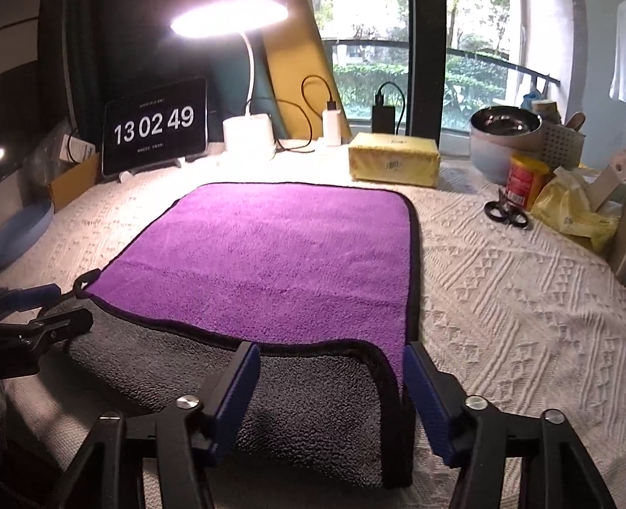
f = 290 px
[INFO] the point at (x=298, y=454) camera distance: 9.7 cm
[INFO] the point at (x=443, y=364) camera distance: 14.6 cm
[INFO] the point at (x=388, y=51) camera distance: 153.0 cm
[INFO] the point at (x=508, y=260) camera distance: 21.7 cm
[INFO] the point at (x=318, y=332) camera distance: 17.1 cm
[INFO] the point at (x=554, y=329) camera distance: 14.7 cm
